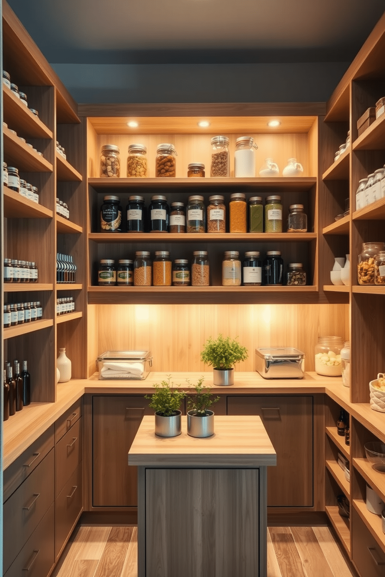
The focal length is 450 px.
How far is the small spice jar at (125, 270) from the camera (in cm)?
296.9
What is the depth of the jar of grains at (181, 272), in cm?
293.4
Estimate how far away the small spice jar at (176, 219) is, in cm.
292.8
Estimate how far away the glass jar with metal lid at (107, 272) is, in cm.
296.7
